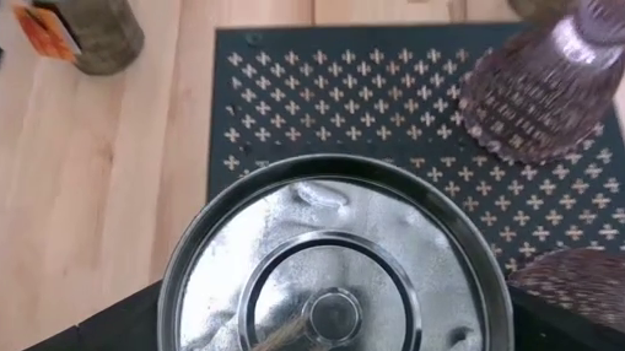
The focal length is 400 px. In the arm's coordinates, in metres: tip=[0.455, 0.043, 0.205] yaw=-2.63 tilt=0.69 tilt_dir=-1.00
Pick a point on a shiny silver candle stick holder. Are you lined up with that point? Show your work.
Shiny silver candle stick holder: at (333, 307)
Spot straight below the gripper: (323, 290)
Gap right in the image ~ 0.001 m
Gap up in the image ~ -0.006 m
Image right, in the arm's axes = (cos(yaw), sin(yaw)) = (cos(-2.63), sin(-2.63)) = (-0.872, -0.490)
Image up, in the arm's axes = (-sin(yaw), cos(yaw)) = (0.490, -0.872)
Move = gap right * image right + gap up * image up = 0.001 * (-0.872, -0.490) + (-0.006) * (0.490, -0.872) = (-0.004, 0.005) m
New position = tip + move = (0.455, 0.043) + (-0.004, 0.005) = (0.451, 0.048) m
Distance to move = sqrt((-0.004)**2 + 0.005**2) = 0.006 m
Lined up (within 0.02 m)? 0.006 < 0.02, so yes
